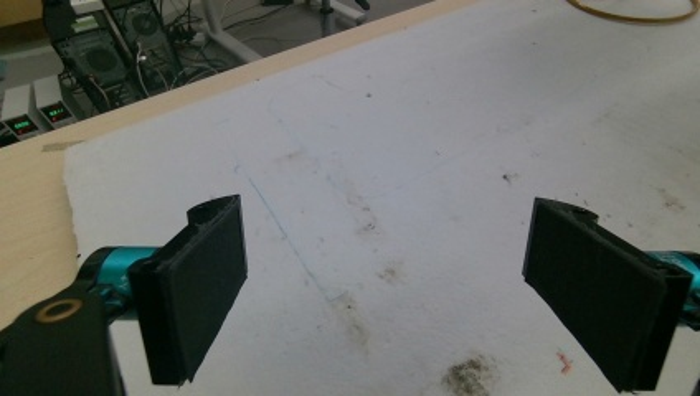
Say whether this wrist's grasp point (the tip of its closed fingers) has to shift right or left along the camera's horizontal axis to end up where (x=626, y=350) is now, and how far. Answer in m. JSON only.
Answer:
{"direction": "right", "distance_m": 0.042}

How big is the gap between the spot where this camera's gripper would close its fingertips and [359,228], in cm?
14.9

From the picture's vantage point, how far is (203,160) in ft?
1.03

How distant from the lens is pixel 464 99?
35.3 centimetres

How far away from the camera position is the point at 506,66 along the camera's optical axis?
1.274 ft

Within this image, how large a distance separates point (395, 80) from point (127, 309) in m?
0.35

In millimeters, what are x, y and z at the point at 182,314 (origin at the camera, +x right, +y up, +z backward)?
(-32, -22, -68)

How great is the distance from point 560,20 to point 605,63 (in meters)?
0.10

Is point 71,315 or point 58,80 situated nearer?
point 71,315

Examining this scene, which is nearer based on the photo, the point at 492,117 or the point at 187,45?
the point at 492,117

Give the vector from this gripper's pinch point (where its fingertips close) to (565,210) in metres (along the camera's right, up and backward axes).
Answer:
(0.043, 0.004, 0.026)

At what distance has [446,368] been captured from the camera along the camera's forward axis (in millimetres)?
199

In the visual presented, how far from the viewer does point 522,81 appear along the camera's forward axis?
1.212ft

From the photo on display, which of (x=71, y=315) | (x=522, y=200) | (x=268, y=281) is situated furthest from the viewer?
(x=522, y=200)

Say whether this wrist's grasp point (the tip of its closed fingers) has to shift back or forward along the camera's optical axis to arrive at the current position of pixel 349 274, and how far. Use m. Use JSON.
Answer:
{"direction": "forward", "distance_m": 0.125}

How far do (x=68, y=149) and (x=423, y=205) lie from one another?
33.0 cm

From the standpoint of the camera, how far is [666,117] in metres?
0.32

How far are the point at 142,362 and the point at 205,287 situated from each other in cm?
18.0

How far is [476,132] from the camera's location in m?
0.32

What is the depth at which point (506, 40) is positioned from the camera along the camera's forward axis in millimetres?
424

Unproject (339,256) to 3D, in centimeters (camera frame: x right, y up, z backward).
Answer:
(-0.8, -4.0, -24.7)

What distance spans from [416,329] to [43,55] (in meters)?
2.32

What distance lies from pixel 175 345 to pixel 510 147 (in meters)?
0.30

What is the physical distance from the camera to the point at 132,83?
128.7 centimetres

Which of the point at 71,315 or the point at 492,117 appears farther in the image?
the point at 492,117

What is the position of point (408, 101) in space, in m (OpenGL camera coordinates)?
(0.058, 0.096, -0.356)

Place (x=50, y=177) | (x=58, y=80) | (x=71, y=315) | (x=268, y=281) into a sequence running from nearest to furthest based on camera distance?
(x=71, y=315)
(x=268, y=281)
(x=50, y=177)
(x=58, y=80)
